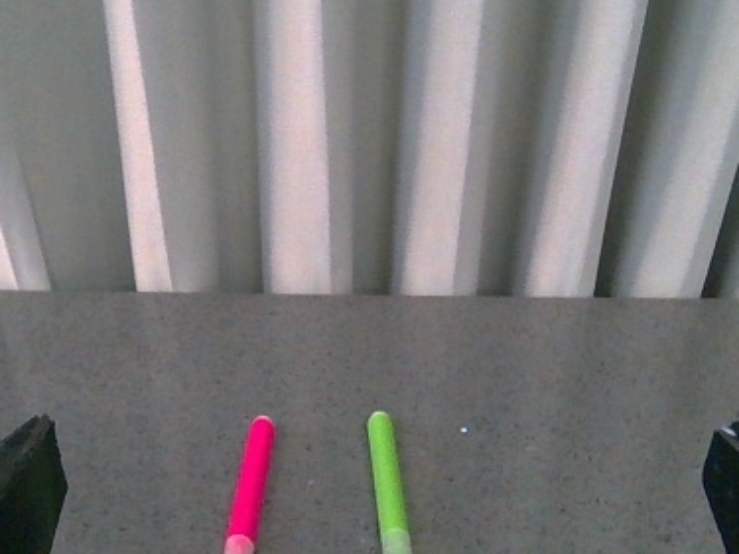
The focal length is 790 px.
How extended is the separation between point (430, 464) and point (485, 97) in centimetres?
26.6

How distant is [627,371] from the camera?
23.19 inches

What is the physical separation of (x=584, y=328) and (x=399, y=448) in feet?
0.719

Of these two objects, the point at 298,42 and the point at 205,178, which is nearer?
the point at 298,42

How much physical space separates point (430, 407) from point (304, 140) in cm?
21.9

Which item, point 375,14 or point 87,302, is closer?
point 375,14

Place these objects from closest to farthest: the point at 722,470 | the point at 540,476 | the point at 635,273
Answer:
the point at 722,470 < the point at 540,476 < the point at 635,273

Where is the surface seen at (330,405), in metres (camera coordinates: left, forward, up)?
(0.027, 0.534, -0.087)

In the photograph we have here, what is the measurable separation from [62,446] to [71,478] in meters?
0.032

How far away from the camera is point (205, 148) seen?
61.9cm

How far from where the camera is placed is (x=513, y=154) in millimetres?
643

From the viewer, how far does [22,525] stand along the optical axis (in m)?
0.085

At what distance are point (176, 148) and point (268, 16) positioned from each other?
126 mm

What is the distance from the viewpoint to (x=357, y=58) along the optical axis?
0.584 meters

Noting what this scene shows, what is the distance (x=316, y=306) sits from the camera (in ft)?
2.143

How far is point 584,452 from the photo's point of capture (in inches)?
19.86

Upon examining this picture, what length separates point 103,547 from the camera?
1.366 ft

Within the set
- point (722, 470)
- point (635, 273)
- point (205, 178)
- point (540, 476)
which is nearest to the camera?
point (722, 470)

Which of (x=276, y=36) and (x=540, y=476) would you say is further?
(x=276, y=36)

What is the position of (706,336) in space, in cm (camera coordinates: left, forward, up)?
(-26.3, 63.5, -4.6)

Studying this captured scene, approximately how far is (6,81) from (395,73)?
29.4 cm

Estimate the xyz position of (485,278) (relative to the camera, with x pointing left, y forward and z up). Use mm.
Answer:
(-100, 693, -2)

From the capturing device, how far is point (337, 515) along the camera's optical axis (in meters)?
0.446
